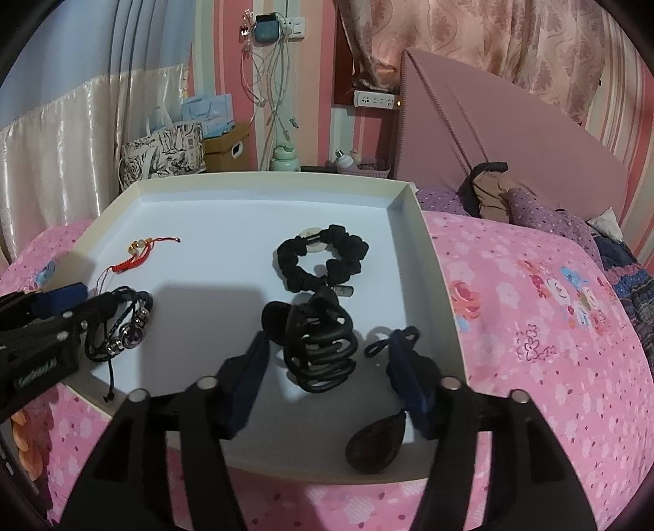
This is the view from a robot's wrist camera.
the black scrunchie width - 0.07 m
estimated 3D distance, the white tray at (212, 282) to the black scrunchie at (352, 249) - 0.11 m
